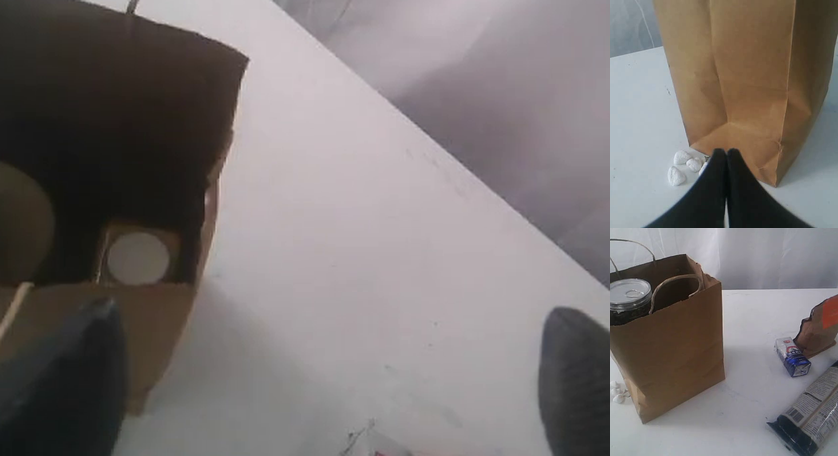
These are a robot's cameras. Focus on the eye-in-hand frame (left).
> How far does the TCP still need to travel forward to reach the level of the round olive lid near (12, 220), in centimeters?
24.3cm
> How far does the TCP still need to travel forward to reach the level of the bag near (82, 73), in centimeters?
27.6cm
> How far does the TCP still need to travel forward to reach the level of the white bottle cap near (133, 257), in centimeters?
35.7cm
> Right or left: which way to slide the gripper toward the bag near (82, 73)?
left
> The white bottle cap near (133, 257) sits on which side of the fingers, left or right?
left
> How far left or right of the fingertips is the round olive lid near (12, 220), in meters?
0.178m to the left
